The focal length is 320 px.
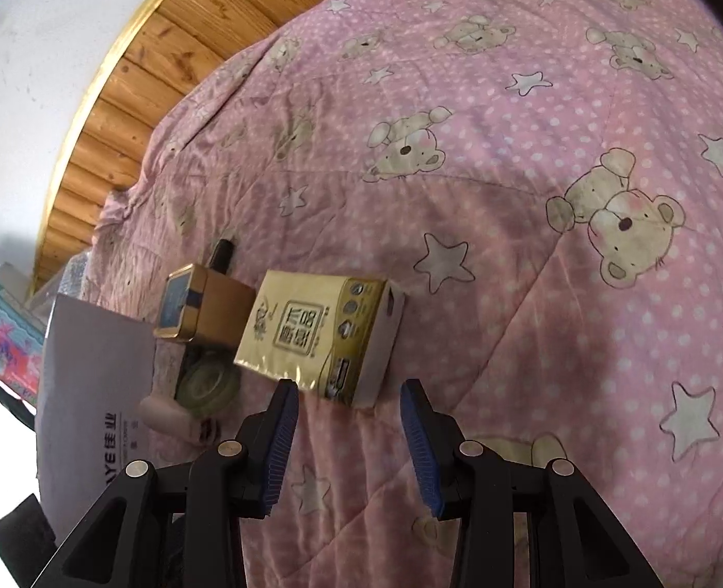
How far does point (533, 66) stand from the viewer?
0.138 m

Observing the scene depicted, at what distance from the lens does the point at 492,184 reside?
0.135 meters

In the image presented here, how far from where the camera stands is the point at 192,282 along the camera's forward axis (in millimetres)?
168

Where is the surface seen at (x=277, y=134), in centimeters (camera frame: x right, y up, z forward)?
(-7.7, 15.2, 26.8)

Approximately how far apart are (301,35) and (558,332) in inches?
15.60

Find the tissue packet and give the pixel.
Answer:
[318, 333]

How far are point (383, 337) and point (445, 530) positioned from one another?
85mm

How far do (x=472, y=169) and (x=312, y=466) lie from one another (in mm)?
166

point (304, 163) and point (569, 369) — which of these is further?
point (304, 163)

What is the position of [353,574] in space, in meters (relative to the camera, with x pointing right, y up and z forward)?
(-0.001, -0.130, 0.105)

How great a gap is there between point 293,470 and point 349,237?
129mm

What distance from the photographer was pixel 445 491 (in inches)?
2.60

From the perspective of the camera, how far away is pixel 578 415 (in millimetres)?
87

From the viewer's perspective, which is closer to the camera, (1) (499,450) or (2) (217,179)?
(1) (499,450)

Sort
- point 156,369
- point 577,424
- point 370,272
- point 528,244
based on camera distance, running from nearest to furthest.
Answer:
point 577,424, point 528,244, point 370,272, point 156,369

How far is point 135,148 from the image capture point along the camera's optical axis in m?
0.430

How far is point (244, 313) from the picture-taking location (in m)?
0.196

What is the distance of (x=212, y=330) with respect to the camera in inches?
6.91
